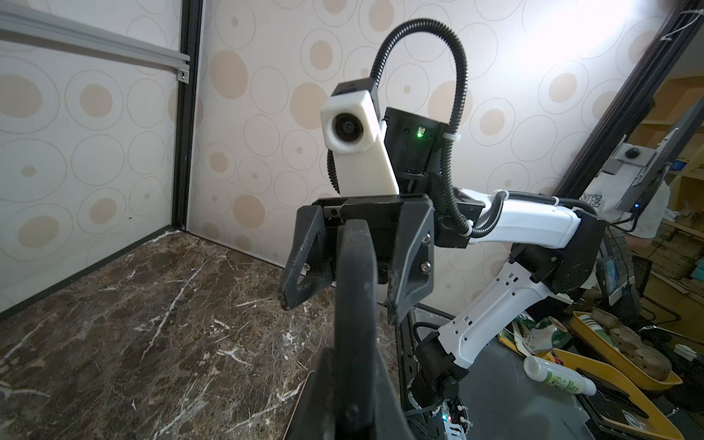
Question: Give the depth of the surface at (288, 395) relative to the camera. Reply in plain English.
Answer: Estimated at 447 mm.

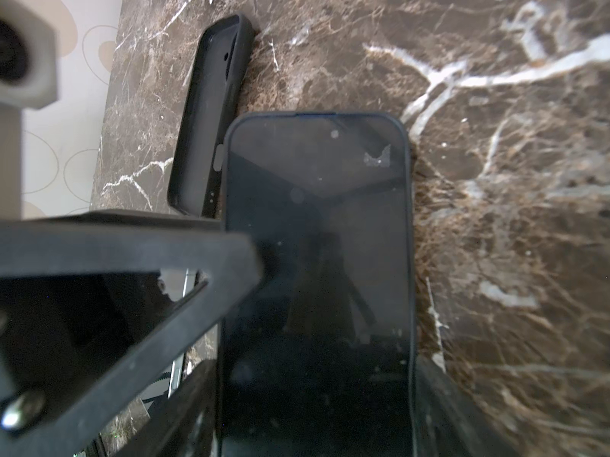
Question: Give the depth of the phone at pixel (315, 237) relative to the camera. Reply in plain English.
Answer: Estimated at 94 mm.

